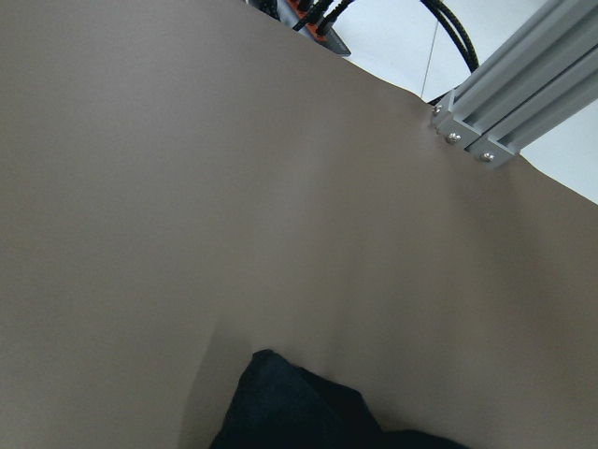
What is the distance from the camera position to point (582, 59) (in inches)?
10.68

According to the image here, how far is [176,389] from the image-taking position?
0.715 feet

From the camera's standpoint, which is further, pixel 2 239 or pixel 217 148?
pixel 217 148

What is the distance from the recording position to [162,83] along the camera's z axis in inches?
11.12

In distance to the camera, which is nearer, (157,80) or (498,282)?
(157,80)

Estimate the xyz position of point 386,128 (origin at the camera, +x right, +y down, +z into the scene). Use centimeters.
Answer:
(6.8, -7.7, 34.1)

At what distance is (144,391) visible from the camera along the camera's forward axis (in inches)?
8.35

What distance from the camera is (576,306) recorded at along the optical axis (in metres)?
0.343

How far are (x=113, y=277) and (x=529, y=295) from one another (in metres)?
0.292

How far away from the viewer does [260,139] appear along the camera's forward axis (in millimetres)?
294

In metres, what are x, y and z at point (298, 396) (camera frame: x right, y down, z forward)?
(0.000, 0.089, 0.228)

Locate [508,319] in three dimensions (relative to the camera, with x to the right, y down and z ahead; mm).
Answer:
(152, 67, 315)

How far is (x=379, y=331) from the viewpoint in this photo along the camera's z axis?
0.894ft

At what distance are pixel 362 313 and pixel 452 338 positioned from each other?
2.69 inches

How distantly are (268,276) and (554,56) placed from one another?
228mm

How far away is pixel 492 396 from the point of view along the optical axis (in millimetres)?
285

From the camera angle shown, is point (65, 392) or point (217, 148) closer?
point (65, 392)

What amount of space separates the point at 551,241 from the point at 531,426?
0.153 m

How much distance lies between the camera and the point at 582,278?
1.174 ft

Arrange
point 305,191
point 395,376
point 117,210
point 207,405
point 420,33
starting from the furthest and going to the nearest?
point 420,33 > point 305,191 > point 395,376 > point 117,210 > point 207,405

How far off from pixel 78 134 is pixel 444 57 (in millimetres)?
453

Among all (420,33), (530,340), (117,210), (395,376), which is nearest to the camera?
(117,210)

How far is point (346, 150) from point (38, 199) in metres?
0.198
